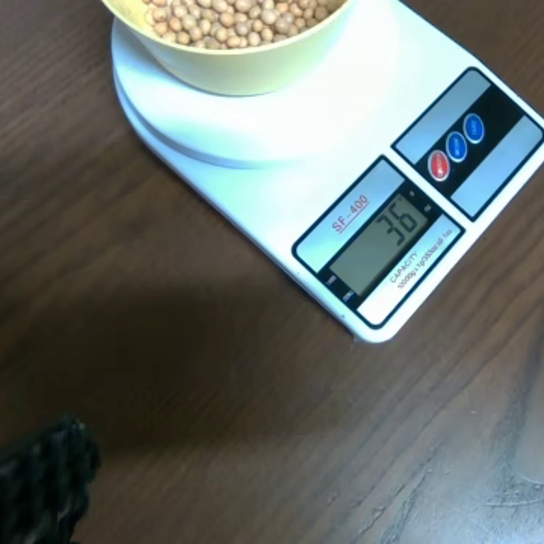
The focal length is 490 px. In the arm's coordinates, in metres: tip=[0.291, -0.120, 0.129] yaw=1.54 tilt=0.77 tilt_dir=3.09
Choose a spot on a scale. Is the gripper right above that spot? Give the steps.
Scale: pixel (361, 166)
Where the gripper would land: (317, 437)
Error right in the image ≈ 0.018 m
Error up in the image ≈ 0.125 m
Image right, in the arm's axes = (cos(yaw), sin(yaw)) = (cos(1.54), sin(1.54)) = (0.031, 1.000)
Image up, in the arm's axes = (-sin(yaw), cos(yaw)) = (-1.000, 0.031)
Move = error right × image right + error up × image up = 0.018 × (0.031, 1.000) + 0.125 × (-1.000, 0.031) = (-0.124, 0.022) m
Goal = tip + move = (0.291, -0.120) + (-0.124, 0.022) = (0.167, -0.098) m
Distance to move = √((-0.124)² + 0.022²) = 0.126 m
Lined up (within 0.02 m)? 0.126 ≥ 0.02, so no
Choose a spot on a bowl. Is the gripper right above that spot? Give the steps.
Bowl: pixel (238, 73)
Where the gripper would land: (317, 437)
Error right in the image ≈ -0.038 m
Error up in the image ≈ 0.148 m
Image right, in the arm's axes = (cos(yaw), sin(yaw)) = (cos(1.54), sin(1.54)) = (0.031, 1.000)
Image up, in the arm's axes = (-sin(yaw), cos(yaw)) = (-1.000, 0.031)
Move = error right × image right + error up × image up = -0.038 × (0.031, 1.000) + 0.148 × (-1.000, 0.031) = (-0.149, -0.033) m
Goal = tip + move = (0.291, -0.120) + (-0.149, -0.033) = (0.142, -0.153) m
Distance to move = √((-0.149)² + (-0.033)²) = 0.153 m
Lined up (within 0.02 m)? 0.153 ≥ 0.02, so no
